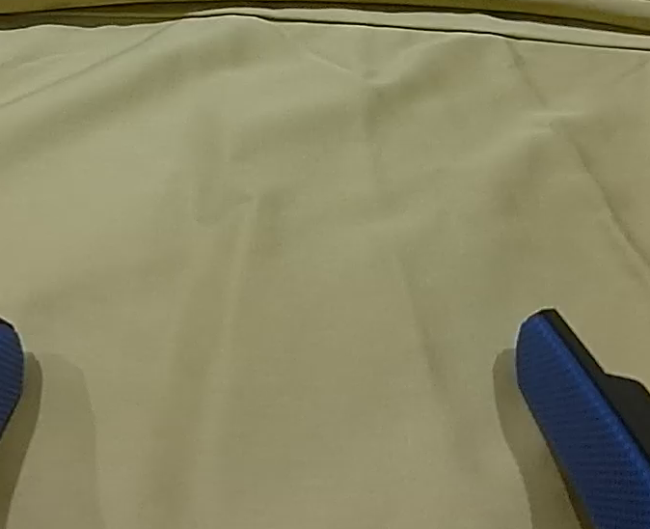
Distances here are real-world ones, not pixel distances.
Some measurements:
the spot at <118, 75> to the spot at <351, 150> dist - 3.0 inches.
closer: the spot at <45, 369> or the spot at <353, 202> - The spot at <45, 369>.
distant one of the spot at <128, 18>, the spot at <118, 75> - The spot at <128, 18>.
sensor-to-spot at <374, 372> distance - 4.5 inches.
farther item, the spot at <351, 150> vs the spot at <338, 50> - The spot at <338, 50>.
